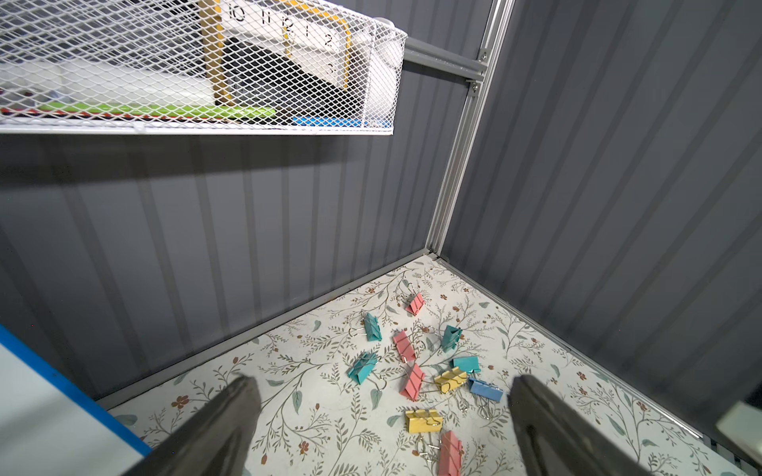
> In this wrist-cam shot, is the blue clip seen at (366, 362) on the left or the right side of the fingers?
left
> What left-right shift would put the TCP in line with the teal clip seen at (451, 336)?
right: 0.128m
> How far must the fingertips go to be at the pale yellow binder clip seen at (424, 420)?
0.354m
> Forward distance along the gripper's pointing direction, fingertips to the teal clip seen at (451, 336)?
0.295m
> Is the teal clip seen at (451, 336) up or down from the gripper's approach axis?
down
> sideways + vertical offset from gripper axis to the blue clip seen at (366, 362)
left: 0.023m, down: 0.285m
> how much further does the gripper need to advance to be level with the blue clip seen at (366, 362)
0.245m
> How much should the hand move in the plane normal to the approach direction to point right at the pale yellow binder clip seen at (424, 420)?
right: 0.064m, down: 0.305m
